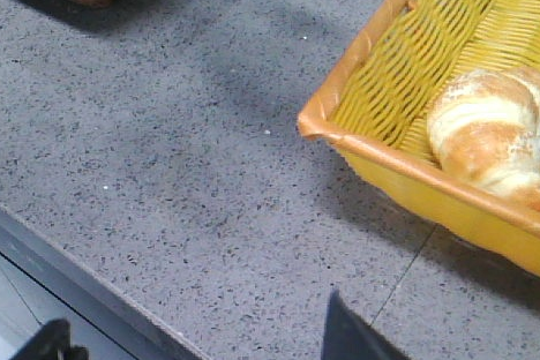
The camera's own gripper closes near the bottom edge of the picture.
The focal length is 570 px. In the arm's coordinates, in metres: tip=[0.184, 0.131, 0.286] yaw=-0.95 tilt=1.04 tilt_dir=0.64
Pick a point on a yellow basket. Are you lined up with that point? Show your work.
Yellow basket: pixel (475, 4)
Spot straight below the gripper: below the picture
Error right in the picture ≈ 0.200 m
Error up in the picture ≈ 0.321 m
Picture right, in the arm's axes = (cos(yaw), sin(yaw)) = (cos(-0.95), sin(-0.95)) = (0.582, -0.813)
Picture up, in the arm's axes = (-sin(yaw), cos(yaw)) = (0.813, 0.582)
Move = error right · picture right + error up · picture up = 0.200 · (0.582, -0.813) + 0.321 · (0.813, 0.582) = (0.377, 0.024) m
Target = tip + move = (0.184, 0.131) + (0.377, 0.024) = (0.561, 0.155) m
Distance to move = √(0.377² + 0.024²) = 0.378 m
Lined up (within 0.02 m)? 0.378 ≥ 0.02, so no
